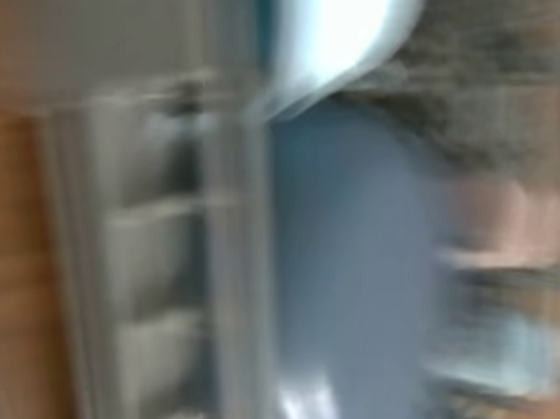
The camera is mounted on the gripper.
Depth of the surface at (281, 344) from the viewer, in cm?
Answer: Depth: 22 cm.
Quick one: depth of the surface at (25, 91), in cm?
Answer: Close to 23 cm.
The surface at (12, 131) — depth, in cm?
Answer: Approximately 23 cm.
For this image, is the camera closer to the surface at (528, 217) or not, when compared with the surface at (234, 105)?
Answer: no
